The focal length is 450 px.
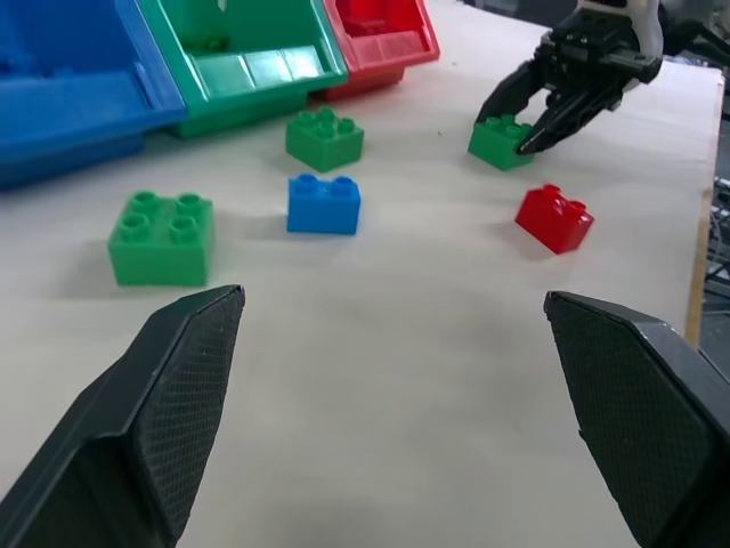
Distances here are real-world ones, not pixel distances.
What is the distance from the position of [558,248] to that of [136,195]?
188 millimetres

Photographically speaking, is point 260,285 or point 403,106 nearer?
point 260,285

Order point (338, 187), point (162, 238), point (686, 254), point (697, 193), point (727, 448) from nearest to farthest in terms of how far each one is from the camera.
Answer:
point (727, 448), point (162, 238), point (338, 187), point (686, 254), point (697, 193)

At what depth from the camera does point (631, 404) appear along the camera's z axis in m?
0.071

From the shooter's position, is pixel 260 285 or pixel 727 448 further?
pixel 260 285

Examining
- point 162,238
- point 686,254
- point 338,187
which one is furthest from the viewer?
point 686,254

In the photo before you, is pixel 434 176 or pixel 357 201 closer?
pixel 357 201

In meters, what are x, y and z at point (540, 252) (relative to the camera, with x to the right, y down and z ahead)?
(0.085, -0.011, 0.218)

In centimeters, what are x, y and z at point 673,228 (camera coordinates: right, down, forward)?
(17.9, -2.7, 25.7)

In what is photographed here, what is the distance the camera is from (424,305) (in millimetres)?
175

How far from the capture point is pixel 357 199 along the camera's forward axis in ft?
0.637

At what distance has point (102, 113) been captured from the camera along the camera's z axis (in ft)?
0.613

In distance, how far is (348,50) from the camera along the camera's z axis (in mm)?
299

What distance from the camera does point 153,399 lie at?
6.1 cm

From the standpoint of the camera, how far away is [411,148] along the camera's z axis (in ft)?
0.949

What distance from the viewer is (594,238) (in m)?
0.237

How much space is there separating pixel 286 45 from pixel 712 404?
0.319 m

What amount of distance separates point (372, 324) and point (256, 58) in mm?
172

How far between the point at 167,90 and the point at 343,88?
15.5 cm

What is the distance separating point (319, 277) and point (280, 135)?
13.7cm

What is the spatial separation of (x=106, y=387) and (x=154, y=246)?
101mm

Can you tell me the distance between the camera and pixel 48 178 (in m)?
0.206

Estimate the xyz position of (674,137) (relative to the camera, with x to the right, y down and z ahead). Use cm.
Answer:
(27.3, -12.2, 39.1)
